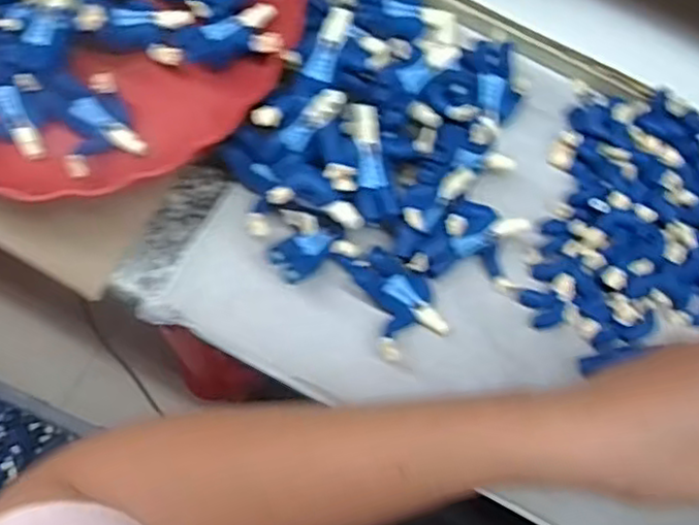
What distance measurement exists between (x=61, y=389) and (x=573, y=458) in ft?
3.411

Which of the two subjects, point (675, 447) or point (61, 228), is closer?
point (675, 447)

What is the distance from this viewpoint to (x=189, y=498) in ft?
0.874

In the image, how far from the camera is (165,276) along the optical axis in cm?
38.5

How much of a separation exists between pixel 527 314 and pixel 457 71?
0.138m

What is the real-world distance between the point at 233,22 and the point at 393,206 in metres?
0.143

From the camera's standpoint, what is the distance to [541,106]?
40.8 centimetres

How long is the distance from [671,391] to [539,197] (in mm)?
172

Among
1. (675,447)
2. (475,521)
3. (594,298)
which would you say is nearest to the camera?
(675,447)

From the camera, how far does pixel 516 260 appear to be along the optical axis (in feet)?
1.282

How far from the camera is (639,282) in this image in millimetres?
365

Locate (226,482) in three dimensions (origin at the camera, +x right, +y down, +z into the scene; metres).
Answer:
(-0.046, 0.083, 0.267)

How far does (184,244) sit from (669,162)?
261mm

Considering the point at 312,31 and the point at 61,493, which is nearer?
the point at 61,493

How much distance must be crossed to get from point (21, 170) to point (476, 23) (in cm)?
26.4

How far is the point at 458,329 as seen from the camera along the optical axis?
380 mm

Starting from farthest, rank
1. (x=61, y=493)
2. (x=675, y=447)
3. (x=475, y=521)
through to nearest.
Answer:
1. (x=475, y=521)
2. (x=61, y=493)
3. (x=675, y=447)

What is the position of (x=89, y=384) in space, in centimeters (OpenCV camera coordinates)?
(-40.8, 19.2, 113.0)

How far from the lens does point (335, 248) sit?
37.9 centimetres

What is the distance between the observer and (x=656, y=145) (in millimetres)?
384

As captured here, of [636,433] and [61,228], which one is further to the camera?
[61,228]

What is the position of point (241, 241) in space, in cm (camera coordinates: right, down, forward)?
(-5.8, -1.1, 38.8)

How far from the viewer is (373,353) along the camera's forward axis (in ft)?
1.233
